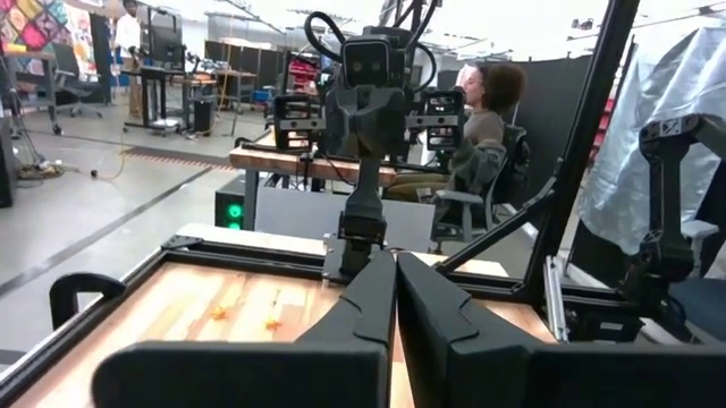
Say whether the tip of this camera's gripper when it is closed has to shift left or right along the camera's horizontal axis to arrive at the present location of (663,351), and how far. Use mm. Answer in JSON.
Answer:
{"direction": "right", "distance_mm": 19}

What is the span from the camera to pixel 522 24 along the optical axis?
4563 millimetres

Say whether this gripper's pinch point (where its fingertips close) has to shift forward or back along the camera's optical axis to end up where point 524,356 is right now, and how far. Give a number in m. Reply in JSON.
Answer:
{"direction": "back", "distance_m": 0.071}

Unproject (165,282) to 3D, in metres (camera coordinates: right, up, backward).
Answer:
(-0.350, -0.132, -0.638)

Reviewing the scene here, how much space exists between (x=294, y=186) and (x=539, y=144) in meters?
2.710

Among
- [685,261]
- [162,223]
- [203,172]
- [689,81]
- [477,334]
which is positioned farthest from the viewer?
[203,172]

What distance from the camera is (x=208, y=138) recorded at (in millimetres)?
5602

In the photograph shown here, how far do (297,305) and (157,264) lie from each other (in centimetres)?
27.5

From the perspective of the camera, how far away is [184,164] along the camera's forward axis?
4433mm

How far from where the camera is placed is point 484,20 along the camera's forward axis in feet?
15.282

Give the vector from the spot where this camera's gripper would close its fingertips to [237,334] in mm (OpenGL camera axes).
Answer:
(-199, -171, -433)

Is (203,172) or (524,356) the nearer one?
(524,356)

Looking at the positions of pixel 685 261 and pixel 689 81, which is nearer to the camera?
pixel 685 261

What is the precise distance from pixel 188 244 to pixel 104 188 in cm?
333.5

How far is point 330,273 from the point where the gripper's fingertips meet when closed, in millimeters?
615

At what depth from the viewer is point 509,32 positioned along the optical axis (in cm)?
464.0

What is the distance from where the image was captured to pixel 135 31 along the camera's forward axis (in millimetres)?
5069

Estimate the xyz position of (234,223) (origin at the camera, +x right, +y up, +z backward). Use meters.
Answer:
(-0.804, -0.103, -2.251)

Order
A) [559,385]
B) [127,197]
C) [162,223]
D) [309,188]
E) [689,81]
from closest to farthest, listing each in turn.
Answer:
[559,385], [309,188], [689,81], [162,223], [127,197]

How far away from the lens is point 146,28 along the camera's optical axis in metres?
5.034

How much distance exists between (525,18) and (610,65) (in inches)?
186.21

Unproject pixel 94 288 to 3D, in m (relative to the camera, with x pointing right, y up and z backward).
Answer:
(-0.409, -0.123, -0.549)

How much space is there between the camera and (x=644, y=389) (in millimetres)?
36

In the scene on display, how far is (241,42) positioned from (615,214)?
4.997 meters

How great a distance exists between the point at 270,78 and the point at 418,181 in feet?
13.900

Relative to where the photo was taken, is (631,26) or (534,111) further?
(534,111)

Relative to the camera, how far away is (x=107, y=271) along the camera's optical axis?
2.157 meters
